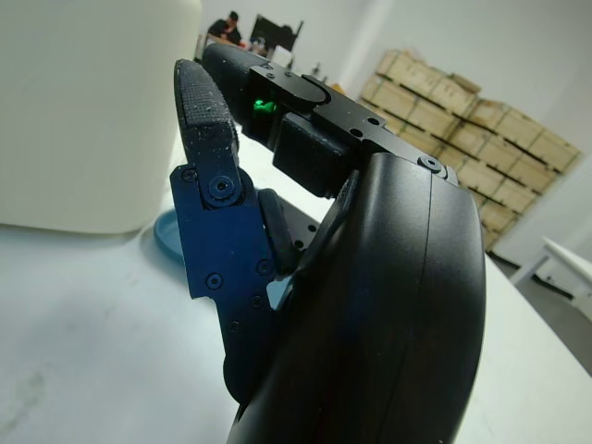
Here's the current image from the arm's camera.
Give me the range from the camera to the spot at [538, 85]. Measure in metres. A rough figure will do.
Looks like 2.5 metres.

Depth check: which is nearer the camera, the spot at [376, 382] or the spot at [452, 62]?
Looks like the spot at [376, 382].

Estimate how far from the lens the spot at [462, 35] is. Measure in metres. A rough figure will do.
I'd estimate 2.5 metres.

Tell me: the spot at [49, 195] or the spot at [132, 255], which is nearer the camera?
The spot at [49, 195], it seems.

